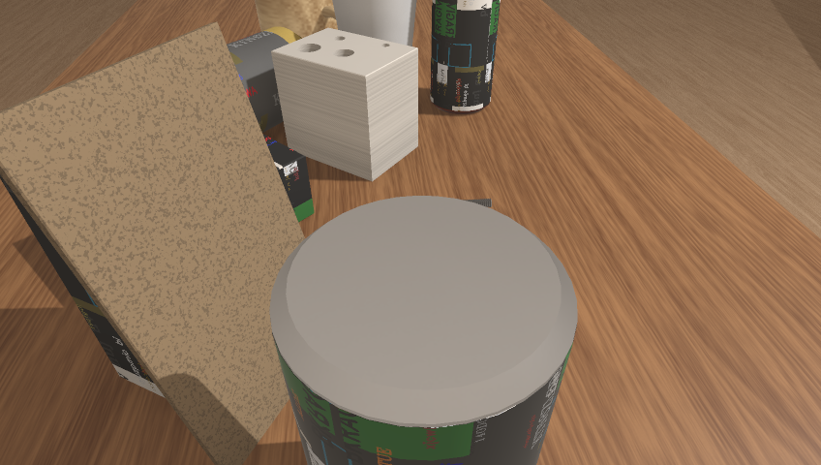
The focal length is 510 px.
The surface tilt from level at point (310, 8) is 90°.
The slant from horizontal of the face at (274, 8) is 90°.
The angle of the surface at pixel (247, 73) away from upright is 43°.
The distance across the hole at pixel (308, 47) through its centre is 17 mm.
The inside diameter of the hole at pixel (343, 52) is 14 mm.
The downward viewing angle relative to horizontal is 39°.
